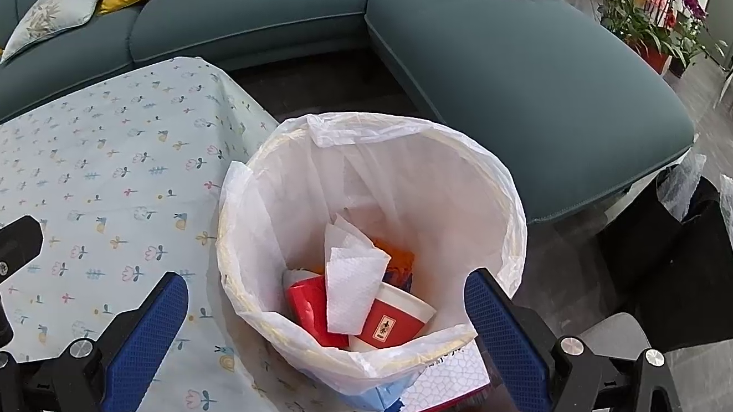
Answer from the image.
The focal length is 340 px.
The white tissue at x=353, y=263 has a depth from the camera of 34.9 centimetres.
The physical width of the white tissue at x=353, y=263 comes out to 6.0 centimetres.
